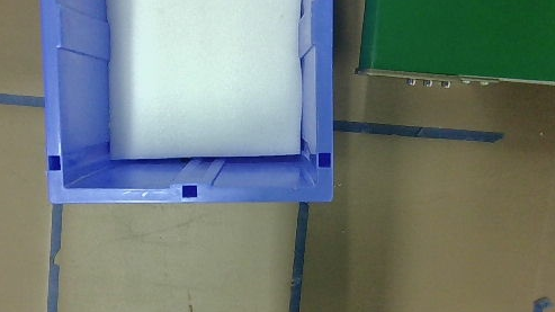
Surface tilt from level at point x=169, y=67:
1 degree
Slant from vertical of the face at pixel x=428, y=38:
88 degrees
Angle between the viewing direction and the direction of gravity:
7 degrees
